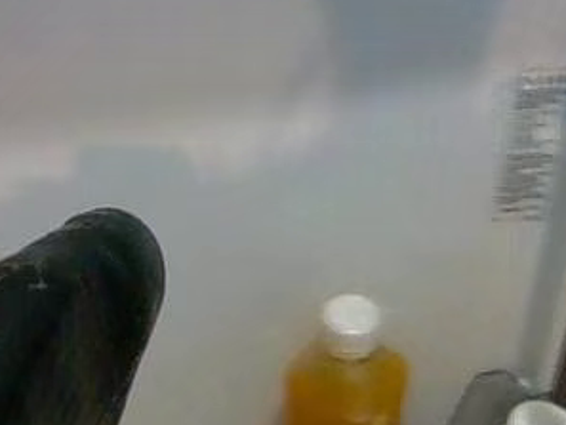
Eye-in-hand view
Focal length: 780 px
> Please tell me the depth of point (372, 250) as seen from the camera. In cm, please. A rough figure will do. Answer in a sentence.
The distance between the lens and point (372, 250) is 40 centimeters.
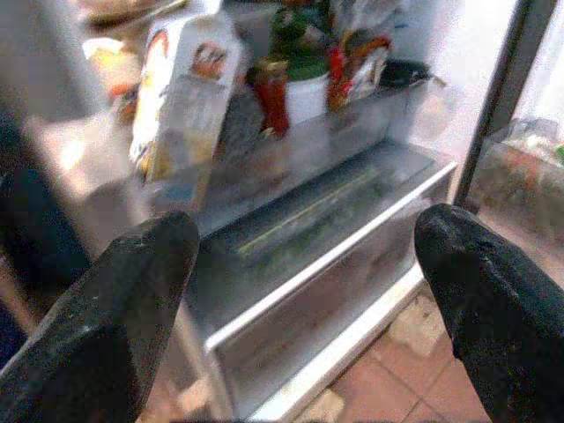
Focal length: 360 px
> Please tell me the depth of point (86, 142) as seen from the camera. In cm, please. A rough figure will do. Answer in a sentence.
The distance between the lens and point (86, 142) is 19 centimeters.
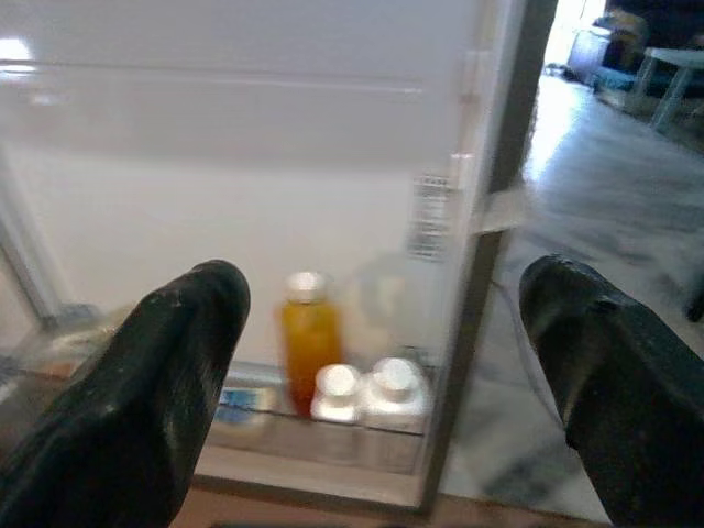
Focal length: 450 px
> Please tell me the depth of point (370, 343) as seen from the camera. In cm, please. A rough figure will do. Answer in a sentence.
The distance between the lens and point (370, 343) is 52 centimeters.
